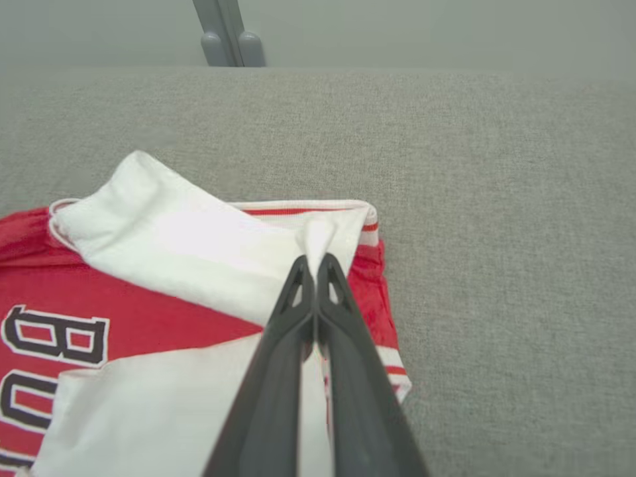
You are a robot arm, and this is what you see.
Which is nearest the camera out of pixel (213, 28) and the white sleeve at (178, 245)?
The white sleeve at (178, 245).
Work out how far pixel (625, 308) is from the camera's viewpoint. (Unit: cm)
Roughly 17.0 cm.
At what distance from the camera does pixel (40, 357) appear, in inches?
Roughly 6.3 in.
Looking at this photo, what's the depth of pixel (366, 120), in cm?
Roughly 24.4 cm.
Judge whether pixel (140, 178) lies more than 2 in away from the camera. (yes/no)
Yes.
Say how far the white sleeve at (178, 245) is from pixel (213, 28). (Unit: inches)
Roughly 22.3 in.
